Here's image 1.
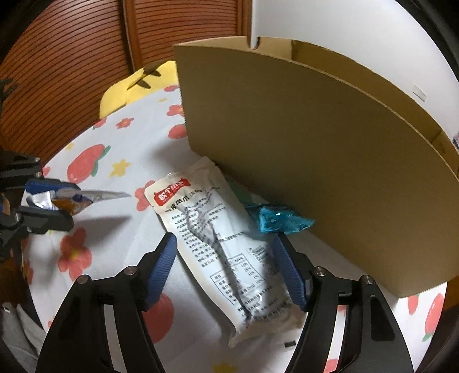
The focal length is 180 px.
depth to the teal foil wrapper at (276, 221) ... 12 cm
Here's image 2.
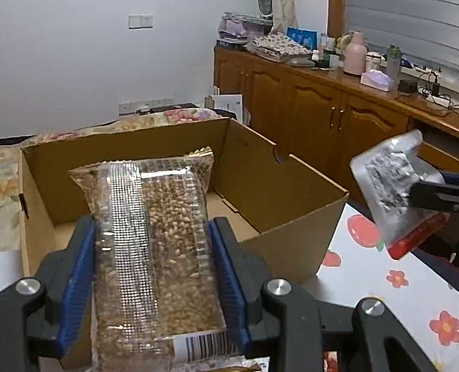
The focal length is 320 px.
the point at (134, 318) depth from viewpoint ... 9 cm
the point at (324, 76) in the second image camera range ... 157 cm
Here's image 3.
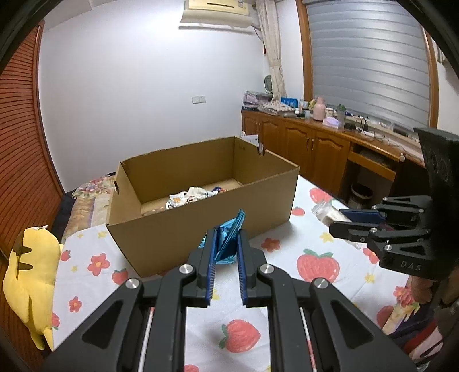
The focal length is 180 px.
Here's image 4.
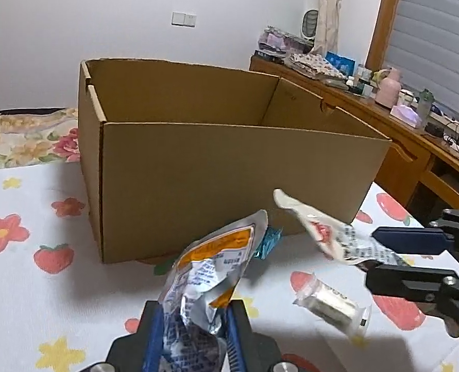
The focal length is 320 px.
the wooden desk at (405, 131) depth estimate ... 131 cm
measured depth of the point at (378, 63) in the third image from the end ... 148 cm
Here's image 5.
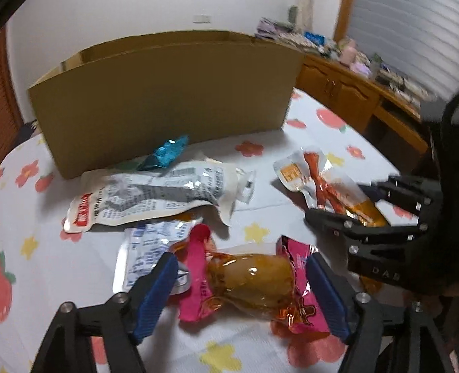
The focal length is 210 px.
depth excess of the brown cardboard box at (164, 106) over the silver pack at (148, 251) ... 6 cm
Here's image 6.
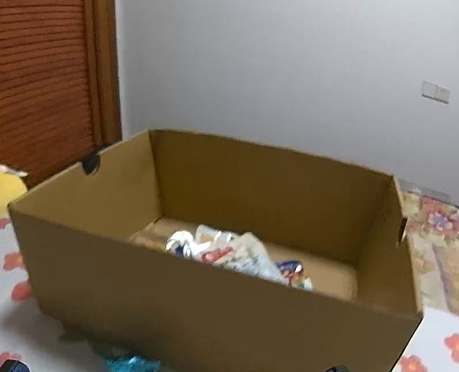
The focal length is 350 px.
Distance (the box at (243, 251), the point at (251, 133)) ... 183 cm
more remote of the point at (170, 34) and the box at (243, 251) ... The point at (170, 34)
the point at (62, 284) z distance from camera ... 25 cm
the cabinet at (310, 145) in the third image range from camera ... 142 cm
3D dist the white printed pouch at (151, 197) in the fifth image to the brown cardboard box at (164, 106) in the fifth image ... 9 cm
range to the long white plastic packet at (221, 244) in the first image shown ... 12 cm
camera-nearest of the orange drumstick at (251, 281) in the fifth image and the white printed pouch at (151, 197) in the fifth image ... The orange drumstick
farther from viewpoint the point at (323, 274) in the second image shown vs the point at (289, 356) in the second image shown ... The point at (323, 274) in the second image shown
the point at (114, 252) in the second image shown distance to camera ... 10 cm
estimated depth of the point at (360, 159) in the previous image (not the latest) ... 26 cm
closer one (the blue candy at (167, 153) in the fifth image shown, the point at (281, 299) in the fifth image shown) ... The point at (281, 299) in the fifth image shown
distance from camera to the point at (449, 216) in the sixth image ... 114 cm
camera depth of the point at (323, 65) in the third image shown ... 131 cm
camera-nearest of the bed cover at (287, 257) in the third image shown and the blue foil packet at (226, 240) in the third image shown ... The blue foil packet
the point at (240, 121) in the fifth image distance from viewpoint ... 25 cm
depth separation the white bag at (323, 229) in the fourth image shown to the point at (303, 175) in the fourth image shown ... 11 cm
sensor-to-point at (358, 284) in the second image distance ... 38 cm
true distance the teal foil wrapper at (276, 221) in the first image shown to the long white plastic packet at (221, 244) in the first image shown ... 4 cm
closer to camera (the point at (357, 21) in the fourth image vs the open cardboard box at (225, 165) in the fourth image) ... The open cardboard box at (225, 165) in the fourth image
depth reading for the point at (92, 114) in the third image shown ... 134 cm
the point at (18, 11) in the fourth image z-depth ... 134 cm
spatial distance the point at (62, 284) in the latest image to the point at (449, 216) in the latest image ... 131 cm
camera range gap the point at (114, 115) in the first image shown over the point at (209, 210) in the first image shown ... 13 cm
